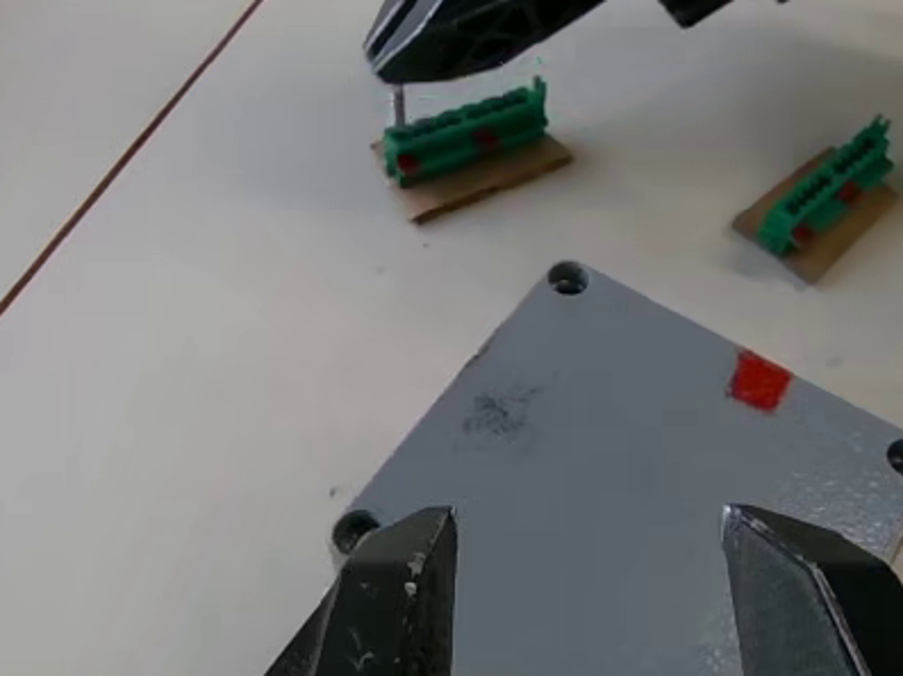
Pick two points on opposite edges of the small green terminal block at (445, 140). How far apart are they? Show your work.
Actual span: about 4.6 cm
Edge pixels: (382, 162), (544, 108)
Span in pixels = sqrt((544 - 382)^2 + (162 - 108)^2) = 171 px
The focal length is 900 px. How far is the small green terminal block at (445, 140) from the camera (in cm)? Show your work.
Depth = focal length * actual span / span in pixels = 900 * 4.6 / 171 = 24.2 cm
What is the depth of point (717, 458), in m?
0.14
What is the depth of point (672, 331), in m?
0.15
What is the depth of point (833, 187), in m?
0.23
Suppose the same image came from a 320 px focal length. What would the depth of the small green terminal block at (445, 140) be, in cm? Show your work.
Depth = focal length * actual span / span in pixels = 320 * 4.6 / 171 = 8.6 cm
